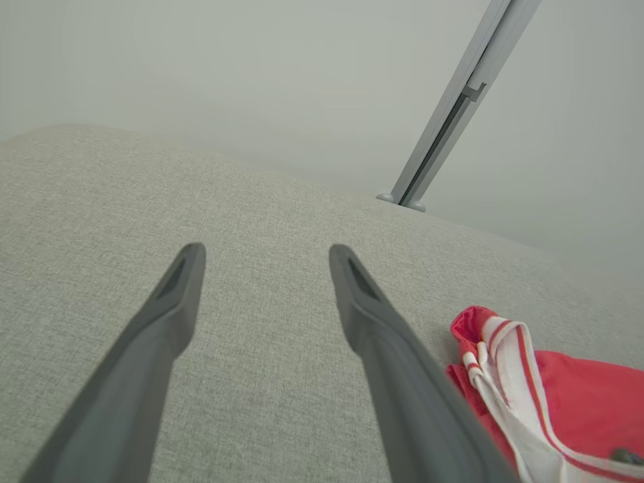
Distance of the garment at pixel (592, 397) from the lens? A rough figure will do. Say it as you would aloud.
Twenty-five centimetres
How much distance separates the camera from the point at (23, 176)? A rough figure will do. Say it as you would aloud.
Twenty-eight centimetres
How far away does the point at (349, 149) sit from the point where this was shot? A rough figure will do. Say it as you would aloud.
Seventy-one centimetres
